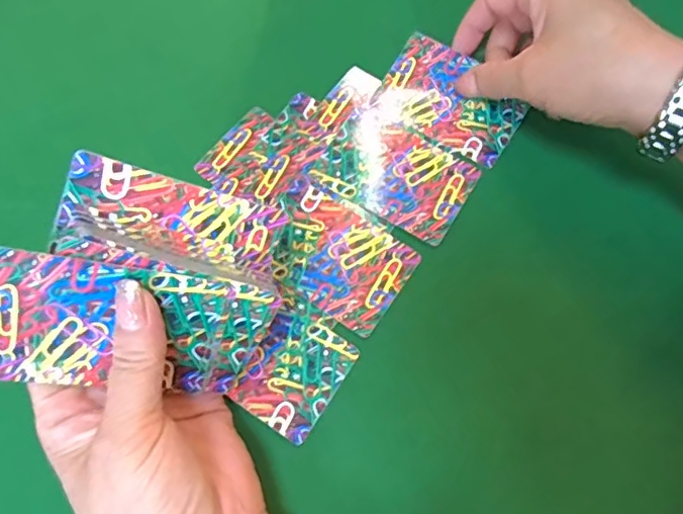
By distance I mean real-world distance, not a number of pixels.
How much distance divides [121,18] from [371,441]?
0.480m

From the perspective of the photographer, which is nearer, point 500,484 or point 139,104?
point 500,484

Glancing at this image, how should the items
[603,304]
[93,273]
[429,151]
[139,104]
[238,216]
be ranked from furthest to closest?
[139,104], [429,151], [603,304], [238,216], [93,273]

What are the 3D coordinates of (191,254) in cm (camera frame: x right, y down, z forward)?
(-6.2, -0.1, 23.6)

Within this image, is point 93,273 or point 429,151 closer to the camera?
point 93,273

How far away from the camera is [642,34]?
26.2 cm

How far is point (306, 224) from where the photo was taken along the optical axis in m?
0.323

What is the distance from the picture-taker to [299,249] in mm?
317

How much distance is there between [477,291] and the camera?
311 millimetres

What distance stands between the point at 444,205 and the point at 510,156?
5.3 centimetres

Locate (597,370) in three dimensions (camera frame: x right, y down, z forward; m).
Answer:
(0.132, 0.059, 0.293)

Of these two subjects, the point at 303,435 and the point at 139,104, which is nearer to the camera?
the point at 303,435

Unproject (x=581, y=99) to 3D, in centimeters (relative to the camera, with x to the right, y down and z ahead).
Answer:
(11.6, -7.6, 27.5)

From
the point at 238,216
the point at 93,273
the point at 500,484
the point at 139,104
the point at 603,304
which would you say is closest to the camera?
the point at 93,273

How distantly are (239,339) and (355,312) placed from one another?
0.074 meters

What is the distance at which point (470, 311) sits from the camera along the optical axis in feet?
1.010

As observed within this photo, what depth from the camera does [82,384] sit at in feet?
0.781

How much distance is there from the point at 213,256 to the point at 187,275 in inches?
0.63

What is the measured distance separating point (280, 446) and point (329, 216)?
0.418 feet

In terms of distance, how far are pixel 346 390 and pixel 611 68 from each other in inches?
7.85

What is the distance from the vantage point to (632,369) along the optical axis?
29.1cm

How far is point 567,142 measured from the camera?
0.335 meters

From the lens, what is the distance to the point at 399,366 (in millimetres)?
296
